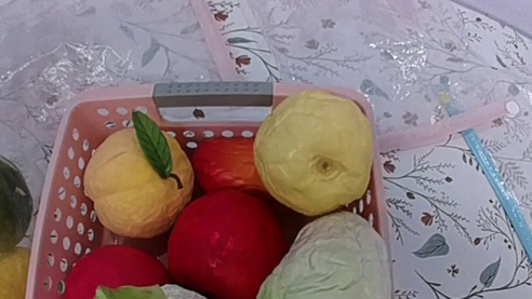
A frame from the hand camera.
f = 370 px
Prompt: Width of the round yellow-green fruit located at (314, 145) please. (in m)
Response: roughly 0.064m

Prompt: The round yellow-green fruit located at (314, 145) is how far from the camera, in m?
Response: Roughly 0.177m from the viewpoint.

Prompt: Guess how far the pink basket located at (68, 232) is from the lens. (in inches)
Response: About 8.6in.

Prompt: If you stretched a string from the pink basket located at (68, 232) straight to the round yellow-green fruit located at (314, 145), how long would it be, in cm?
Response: approx 17.0cm

